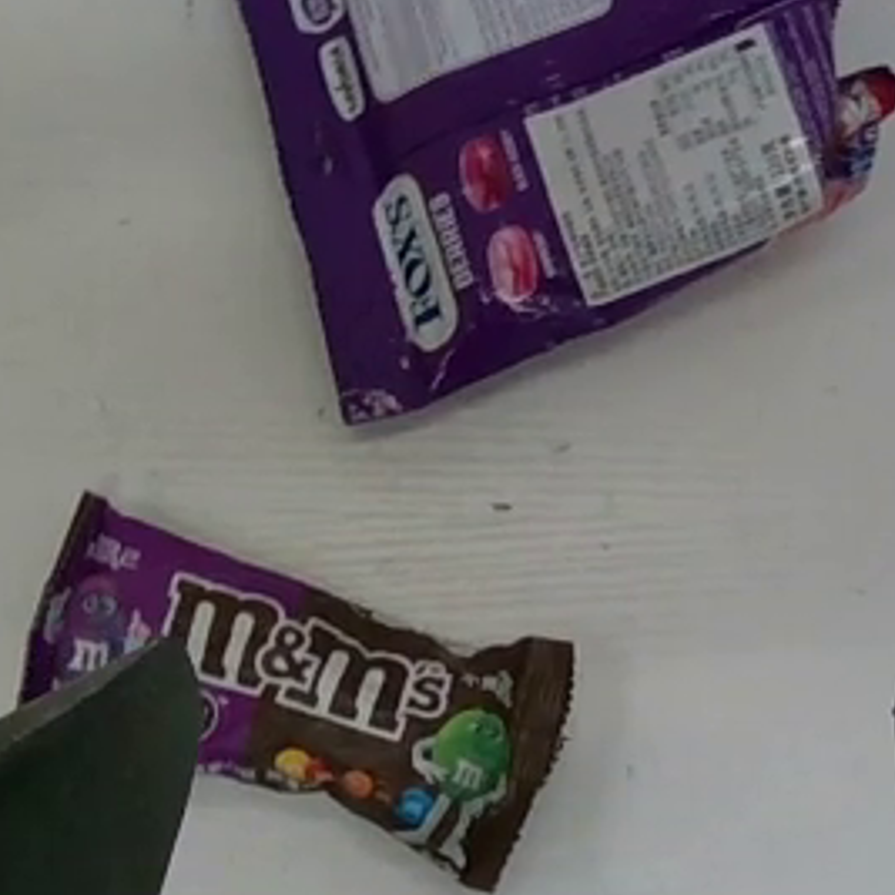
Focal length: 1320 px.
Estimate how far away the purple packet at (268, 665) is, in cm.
31.0
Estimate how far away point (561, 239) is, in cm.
30.8
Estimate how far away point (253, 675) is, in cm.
30.3
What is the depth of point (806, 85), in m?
0.300
